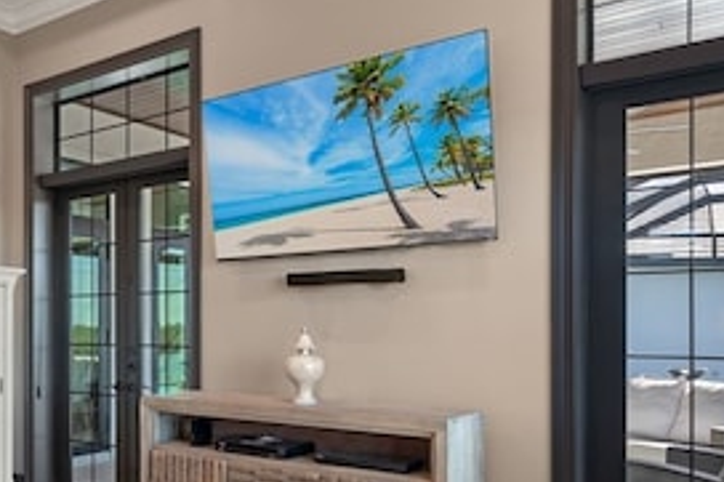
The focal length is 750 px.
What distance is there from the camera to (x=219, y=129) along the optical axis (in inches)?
165

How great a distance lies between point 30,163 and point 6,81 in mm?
648

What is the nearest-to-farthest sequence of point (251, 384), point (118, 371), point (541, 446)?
point (541, 446), point (251, 384), point (118, 371)

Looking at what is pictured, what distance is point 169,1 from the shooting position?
4.57 meters

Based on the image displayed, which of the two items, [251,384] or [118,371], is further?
[118,371]

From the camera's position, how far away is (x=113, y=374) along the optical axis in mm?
4858

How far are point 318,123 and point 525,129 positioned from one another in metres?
0.99

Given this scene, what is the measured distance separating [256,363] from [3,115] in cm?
274

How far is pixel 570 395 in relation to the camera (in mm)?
3318

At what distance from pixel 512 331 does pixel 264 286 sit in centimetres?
133

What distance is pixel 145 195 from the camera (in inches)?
192

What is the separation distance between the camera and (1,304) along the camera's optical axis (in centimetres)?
443

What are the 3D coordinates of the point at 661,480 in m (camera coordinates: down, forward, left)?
(1.00, 3.34, -1.19)

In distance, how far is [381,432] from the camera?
3.19 m

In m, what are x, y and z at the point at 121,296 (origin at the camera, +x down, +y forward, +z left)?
(0.37, 4.89, 1.63)

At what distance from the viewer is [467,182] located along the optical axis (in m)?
3.57

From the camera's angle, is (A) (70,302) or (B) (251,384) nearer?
(B) (251,384)

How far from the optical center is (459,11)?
371 centimetres

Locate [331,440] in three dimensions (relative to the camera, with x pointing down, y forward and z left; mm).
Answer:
(976, 3645, 158)

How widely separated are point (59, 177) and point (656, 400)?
12.5 ft

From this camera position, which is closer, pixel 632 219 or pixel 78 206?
pixel 632 219

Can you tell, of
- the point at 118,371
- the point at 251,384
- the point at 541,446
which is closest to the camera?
the point at 541,446

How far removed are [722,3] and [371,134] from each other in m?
1.42
